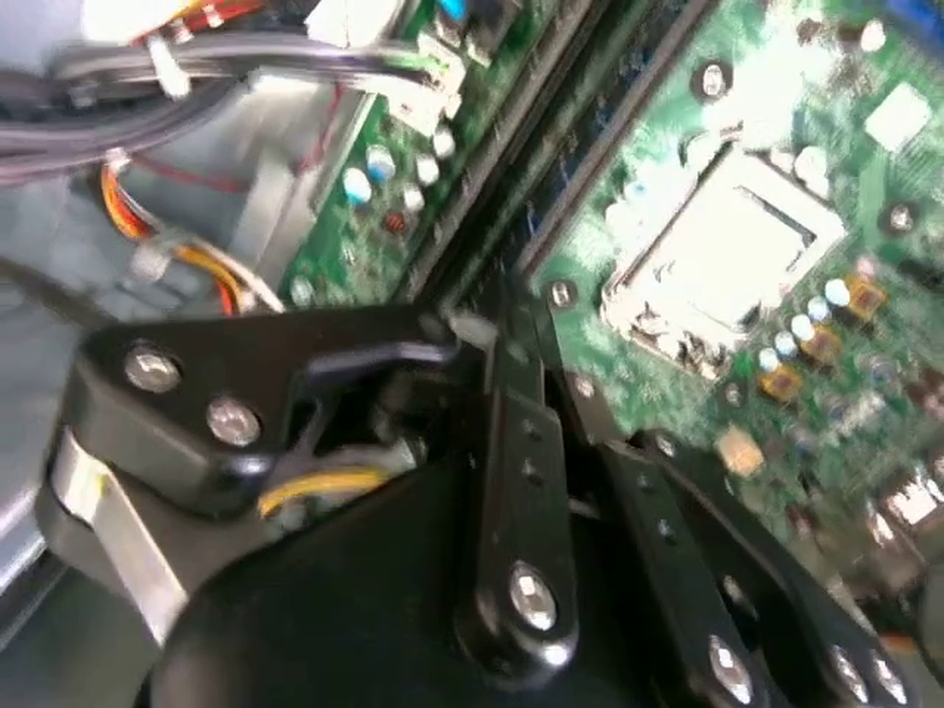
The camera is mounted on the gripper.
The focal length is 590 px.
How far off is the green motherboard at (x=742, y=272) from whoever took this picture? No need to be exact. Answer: The depth is 18 centimeters.
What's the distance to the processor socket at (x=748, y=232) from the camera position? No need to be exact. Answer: 18 centimeters or so.
